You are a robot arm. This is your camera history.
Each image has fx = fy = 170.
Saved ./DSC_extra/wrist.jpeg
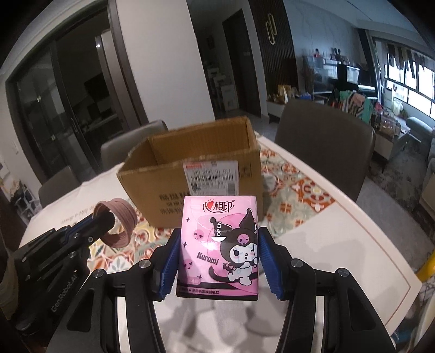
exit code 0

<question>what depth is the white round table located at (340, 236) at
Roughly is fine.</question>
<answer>About 23 centimeters.</answer>
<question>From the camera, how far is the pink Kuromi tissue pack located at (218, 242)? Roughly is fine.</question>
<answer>About 10 centimeters.</answer>
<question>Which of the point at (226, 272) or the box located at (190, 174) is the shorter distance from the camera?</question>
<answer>The point at (226, 272).</answer>
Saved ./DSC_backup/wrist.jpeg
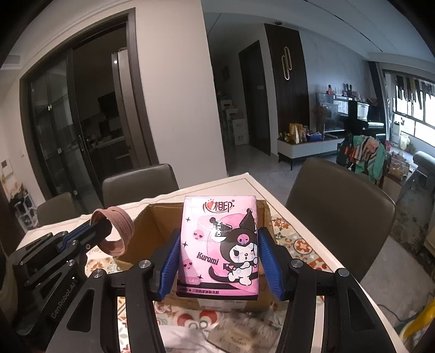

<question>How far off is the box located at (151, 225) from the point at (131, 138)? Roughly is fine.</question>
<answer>About 144 centimeters.</answer>
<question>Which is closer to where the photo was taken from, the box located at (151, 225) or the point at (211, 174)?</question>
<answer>The box located at (151, 225).</answer>
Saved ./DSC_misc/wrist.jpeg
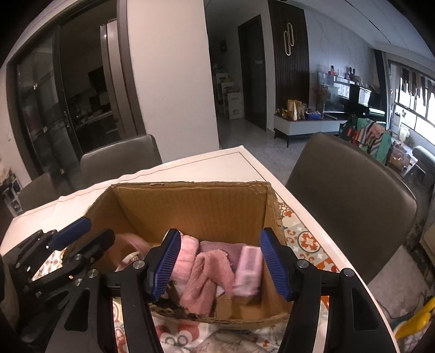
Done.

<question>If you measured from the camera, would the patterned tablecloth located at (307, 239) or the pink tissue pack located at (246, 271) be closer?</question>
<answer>The pink tissue pack.</answer>
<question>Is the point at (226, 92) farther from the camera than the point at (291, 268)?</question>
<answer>Yes.</answer>
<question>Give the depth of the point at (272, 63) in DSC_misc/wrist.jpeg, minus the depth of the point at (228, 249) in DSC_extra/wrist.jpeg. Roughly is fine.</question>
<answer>169 centimeters.</answer>
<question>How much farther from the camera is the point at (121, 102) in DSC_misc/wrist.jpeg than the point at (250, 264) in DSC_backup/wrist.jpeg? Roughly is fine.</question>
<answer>103 centimeters.</answer>
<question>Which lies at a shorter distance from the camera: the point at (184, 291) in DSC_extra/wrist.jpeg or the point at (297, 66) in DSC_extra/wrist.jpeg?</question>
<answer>The point at (184, 291) in DSC_extra/wrist.jpeg.</answer>
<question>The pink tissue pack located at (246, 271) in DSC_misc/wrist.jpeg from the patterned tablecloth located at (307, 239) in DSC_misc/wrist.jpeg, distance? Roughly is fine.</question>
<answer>About 17 centimeters.</answer>
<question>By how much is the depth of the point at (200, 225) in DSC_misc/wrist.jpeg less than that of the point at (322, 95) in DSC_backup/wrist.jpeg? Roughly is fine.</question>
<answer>191 centimeters.</answer>
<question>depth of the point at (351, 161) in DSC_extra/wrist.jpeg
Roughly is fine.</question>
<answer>About 32 centimeters.</answer>
